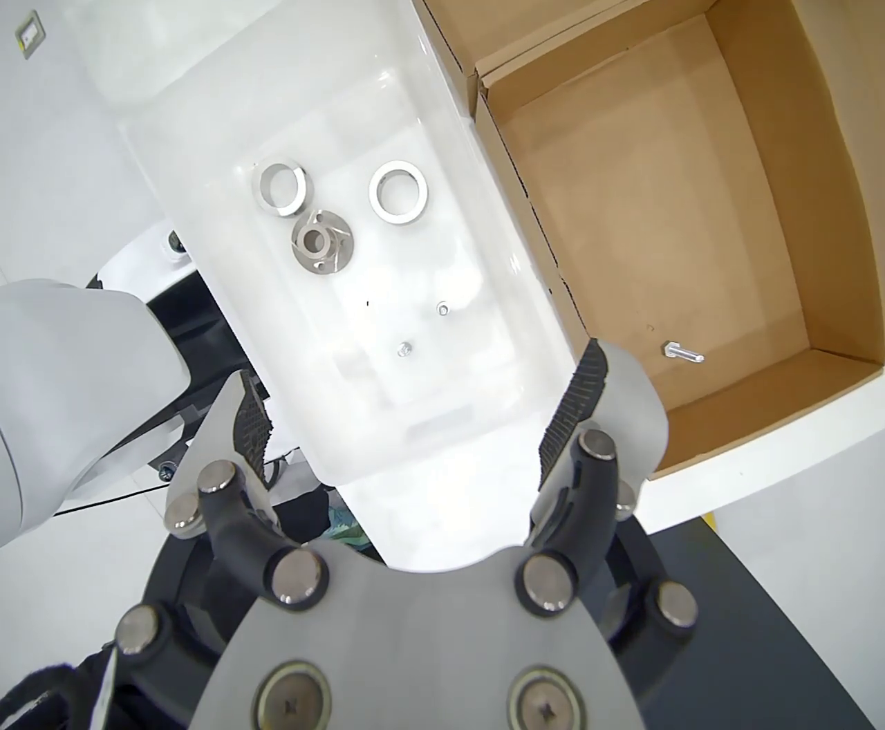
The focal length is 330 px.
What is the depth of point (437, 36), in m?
0.220
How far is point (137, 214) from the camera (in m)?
1.019
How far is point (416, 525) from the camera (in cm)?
37.8
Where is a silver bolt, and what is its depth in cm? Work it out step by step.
Pixel: (684, 352)
Edge pixels: (661, 347), (704, 357)
Span in the image = sqrt((704 - 661)^2 + (357 - 347)^2) = 44 px
Physical span: about 3.5 cm
Depth = focal length * physical span / span in the image = 330 * 3.5 / 44 = 26.2 cm
